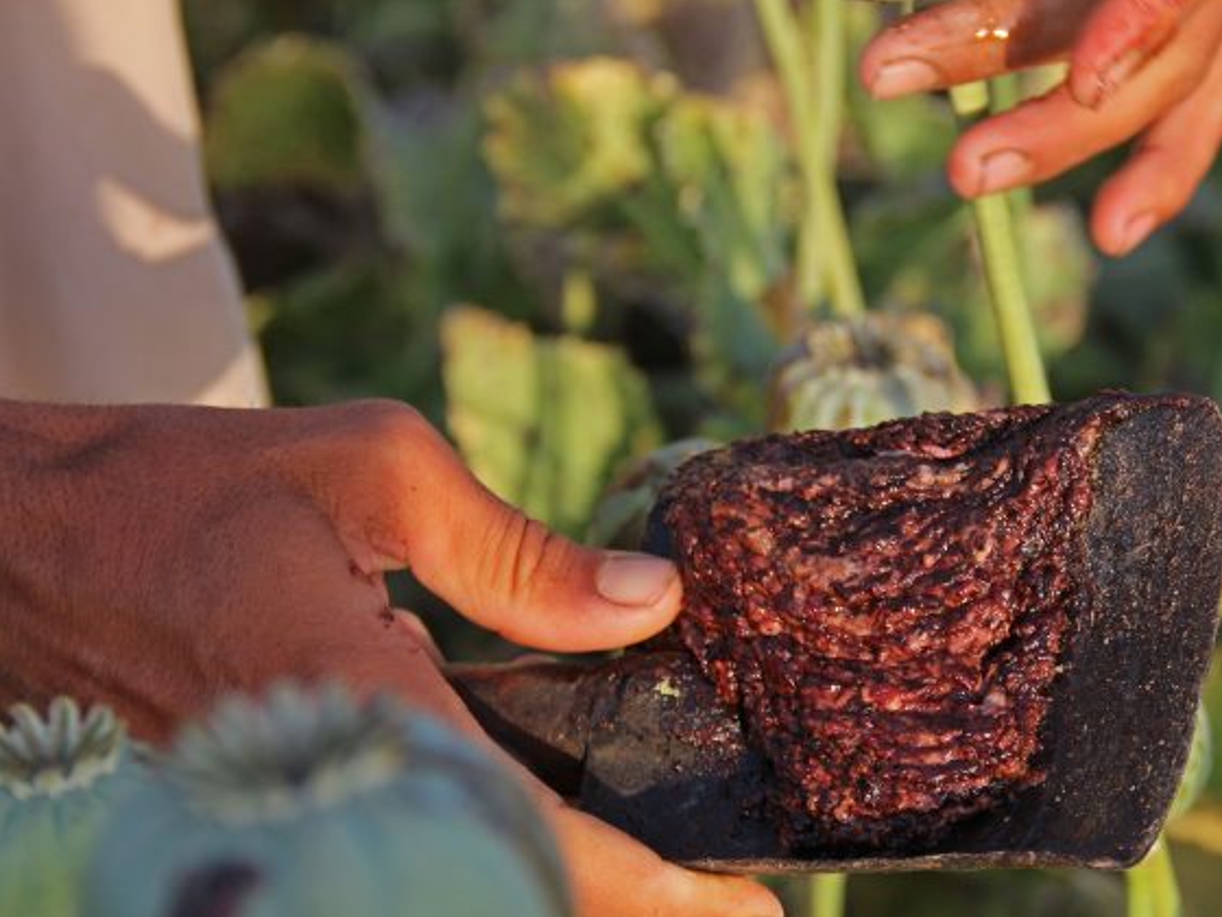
Query: Estimate depth: the blackened metal scraper. Give it in m. Reply in plain English.
Result: Looks like 0.617 m.
Query: Estimate depth: the point at (810, 789). Give it in m. Reply in plain English.
Result: Looks like 0.631 m.
Query: Estimate depth: the poppy seed pod at (867, 374). Give it in m. Reply in plain English.
Result: Looks like 0.737 m.
